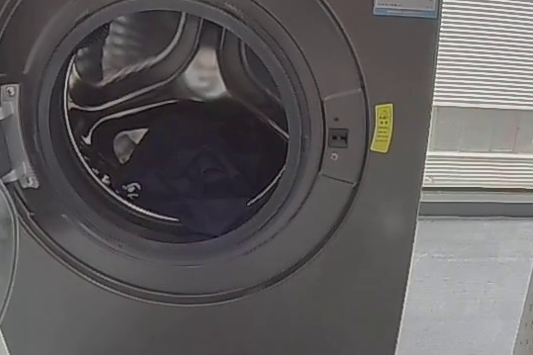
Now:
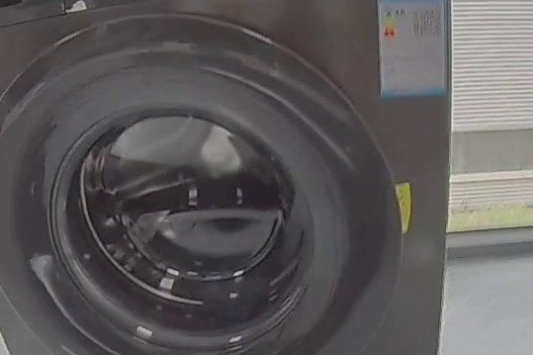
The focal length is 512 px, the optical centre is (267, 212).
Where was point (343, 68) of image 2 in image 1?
out of view
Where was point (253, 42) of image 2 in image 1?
out of view
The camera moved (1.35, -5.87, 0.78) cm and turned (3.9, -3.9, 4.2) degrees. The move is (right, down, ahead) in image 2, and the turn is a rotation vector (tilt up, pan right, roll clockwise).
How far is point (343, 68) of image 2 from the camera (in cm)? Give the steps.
In image 1: out of view, so can't triangulate
Depth by eye ≈ 48.0 cm
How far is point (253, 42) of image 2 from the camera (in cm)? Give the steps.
In image 1: out of view, so can't triangulate
Depth by eye ≈ 47.8 cm
